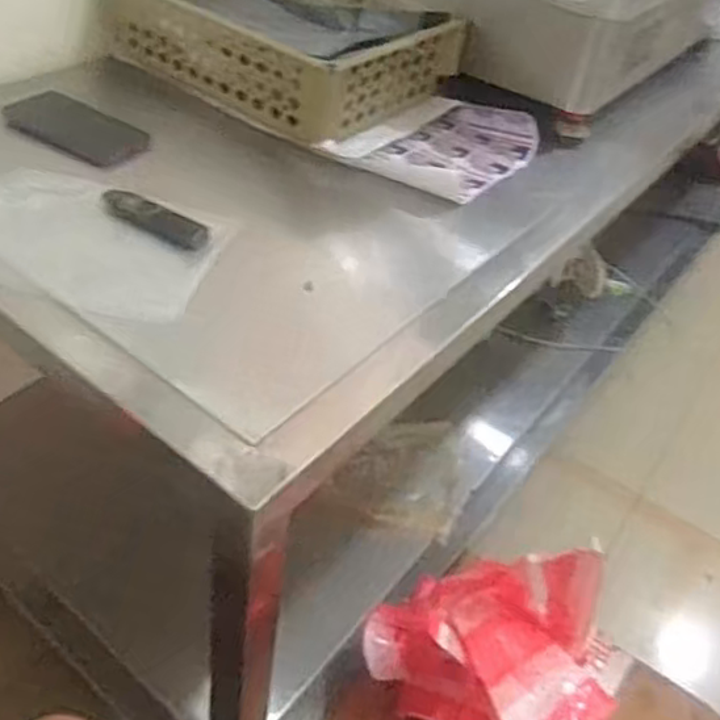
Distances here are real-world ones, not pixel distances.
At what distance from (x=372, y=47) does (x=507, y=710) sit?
73.6cm

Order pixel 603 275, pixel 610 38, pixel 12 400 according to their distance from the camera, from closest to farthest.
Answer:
pixel 610 38 → pixel 12 400 → pixel 603 275

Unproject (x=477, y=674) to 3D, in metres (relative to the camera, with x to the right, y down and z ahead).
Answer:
(0.122, 0.321, 0.898)

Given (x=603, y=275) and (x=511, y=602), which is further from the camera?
(x=603, y=275)

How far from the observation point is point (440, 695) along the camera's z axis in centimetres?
90.4

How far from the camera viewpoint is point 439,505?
1.210m

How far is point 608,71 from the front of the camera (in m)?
0.998

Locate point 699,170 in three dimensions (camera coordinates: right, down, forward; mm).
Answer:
(882, -498, 2059)

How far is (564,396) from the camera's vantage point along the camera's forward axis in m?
1.424

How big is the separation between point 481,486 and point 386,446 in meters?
0.156

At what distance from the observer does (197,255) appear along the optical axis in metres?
0.737

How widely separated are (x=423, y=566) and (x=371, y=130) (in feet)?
1.954

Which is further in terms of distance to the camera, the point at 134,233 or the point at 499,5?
the point at 499,5

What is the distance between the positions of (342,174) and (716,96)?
31.39 inches

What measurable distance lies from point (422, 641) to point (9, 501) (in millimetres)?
616

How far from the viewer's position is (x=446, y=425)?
126.6 centimetres

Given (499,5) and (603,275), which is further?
(603,275)

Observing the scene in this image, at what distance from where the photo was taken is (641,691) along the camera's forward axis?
1.030 m

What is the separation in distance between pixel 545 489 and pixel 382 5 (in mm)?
1074

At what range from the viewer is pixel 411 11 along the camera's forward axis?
1.027 metres

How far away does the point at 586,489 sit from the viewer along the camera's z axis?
170.8 centimetres

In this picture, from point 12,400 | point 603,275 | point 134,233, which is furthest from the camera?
point 603,275

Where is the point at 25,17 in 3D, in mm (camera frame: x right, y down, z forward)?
(-468, -478, 1052)
